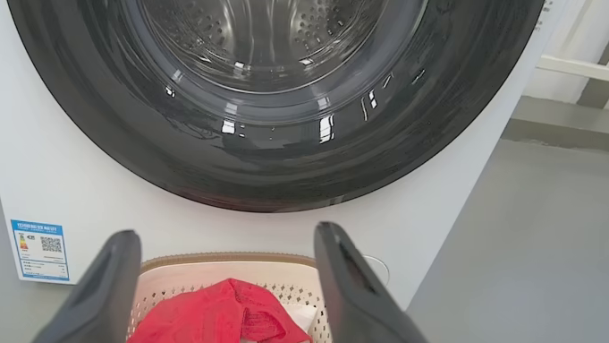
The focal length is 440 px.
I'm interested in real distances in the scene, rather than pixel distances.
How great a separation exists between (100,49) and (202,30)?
0.10m

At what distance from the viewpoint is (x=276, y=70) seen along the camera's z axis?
0.46 meters

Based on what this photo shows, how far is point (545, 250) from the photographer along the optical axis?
0.92m

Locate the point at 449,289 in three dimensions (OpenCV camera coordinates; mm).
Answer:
(231, 192, 760)

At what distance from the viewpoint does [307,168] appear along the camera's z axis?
1.543ft

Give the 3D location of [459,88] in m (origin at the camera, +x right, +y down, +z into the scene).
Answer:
(0.145, -0.079, 0.441)

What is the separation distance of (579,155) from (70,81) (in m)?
1.38

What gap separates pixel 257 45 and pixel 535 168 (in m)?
1.01

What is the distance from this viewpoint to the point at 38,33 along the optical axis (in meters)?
0.35

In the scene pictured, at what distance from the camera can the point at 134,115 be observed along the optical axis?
1.359 ft

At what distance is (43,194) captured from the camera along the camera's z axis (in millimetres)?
470

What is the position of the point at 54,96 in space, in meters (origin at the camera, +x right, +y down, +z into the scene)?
(-0.234, -0.071, 0.384)

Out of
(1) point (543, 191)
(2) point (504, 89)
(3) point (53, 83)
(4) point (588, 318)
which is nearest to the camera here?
(3) point (53, 83)

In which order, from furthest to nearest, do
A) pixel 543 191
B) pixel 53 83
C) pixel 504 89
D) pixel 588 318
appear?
pixel 543 191
pixel 588 318
pixel 504 89
pixel 53 83

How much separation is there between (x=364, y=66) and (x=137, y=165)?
0.838ft

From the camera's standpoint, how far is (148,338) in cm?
40.0

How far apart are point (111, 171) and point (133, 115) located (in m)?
0.09

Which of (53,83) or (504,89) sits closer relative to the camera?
(53,83)

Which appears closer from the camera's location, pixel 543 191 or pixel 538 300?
pixel 538 300

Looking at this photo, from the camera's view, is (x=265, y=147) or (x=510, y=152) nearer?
(x=265, y=147)

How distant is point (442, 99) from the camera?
1.461 ft

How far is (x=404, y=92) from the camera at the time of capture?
44.7cm

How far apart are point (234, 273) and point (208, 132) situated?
18.6 cm
